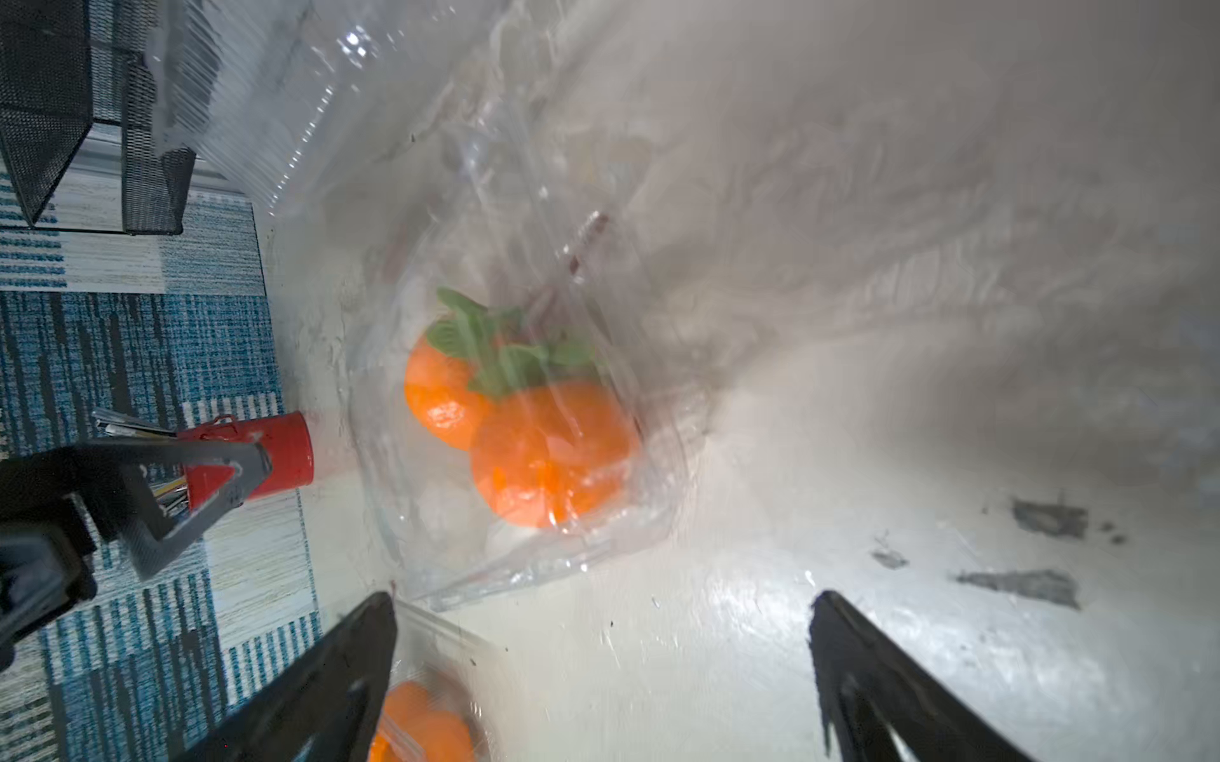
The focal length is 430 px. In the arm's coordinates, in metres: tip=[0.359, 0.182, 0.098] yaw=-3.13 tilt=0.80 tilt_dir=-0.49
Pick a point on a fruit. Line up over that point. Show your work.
Fruit: pixel (438, 731)
Spot straight below the gripper: (757, 509)
Error right in the image ≈ -0.212 m
Error up in the image ≈ -0.207 m
Image right, in the arm's axes = (cos(yaw), sin(yaw)) = (cos(-3.13), sin(-3.13)) = (-1.000, -0.012)
Image up, in the arm's axes = (-sin(yaw), cos(yaw)) = (0.012, -1.000)
Move = error right · image right + error up · image up = -0.212 · (-1.000, -0.012) + (-0.207) · (0.012, -1.000) = (0.210, 0.210) m
New position = tip + move = (0.359, 0.182) + (0.210, 0.210) = (0.569, 0.392) m
Distance to move = √(0.210² + 0.210²) = 0.297 m
Already lined up (within 0.02 m)? 0.297 ≥ 0.02, so no
